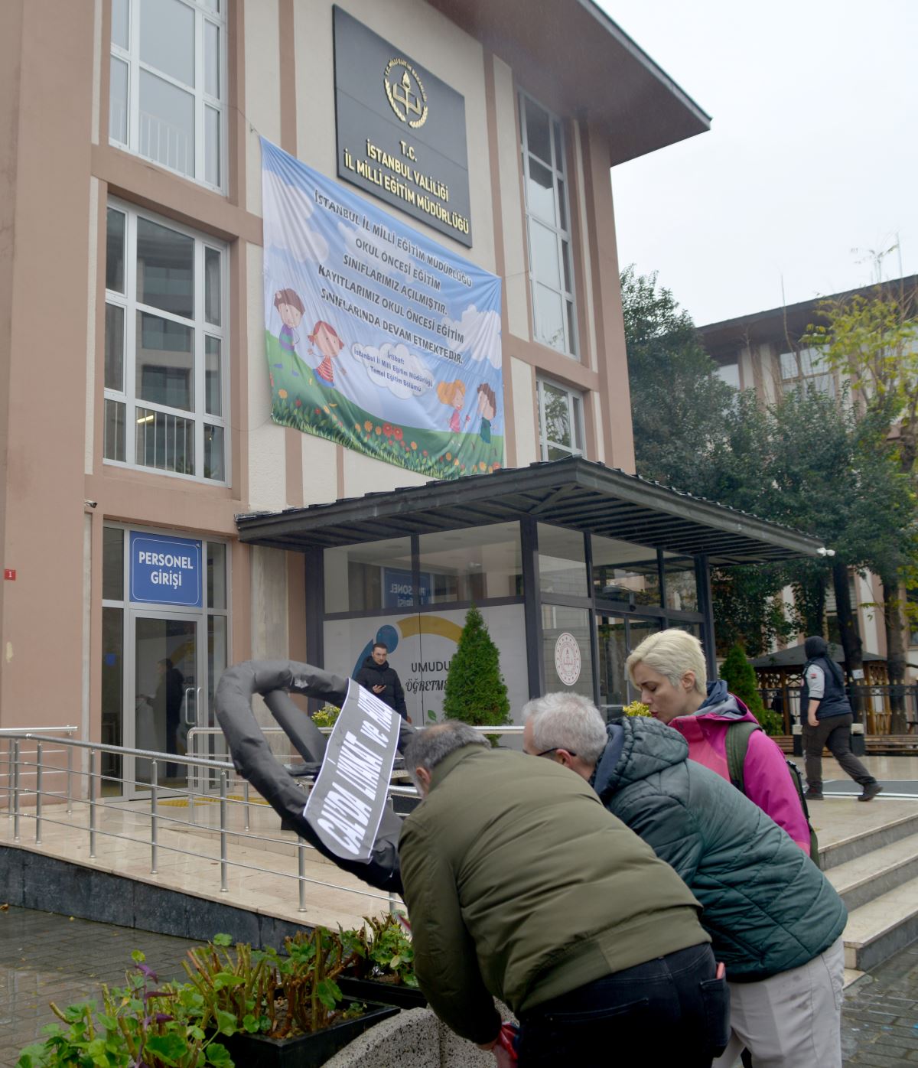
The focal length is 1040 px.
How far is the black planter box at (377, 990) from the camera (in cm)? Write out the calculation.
Endpoints: (338, 984), (426, 1001)
True size ~ 29.3 cm
Size in the image = sqrt((426 - 338)**2 + (1001 - 984)**2) = 90 px
Depth = focal length * true size / size in the image = 1040 * 29.3 / 90 = 338.6 cm
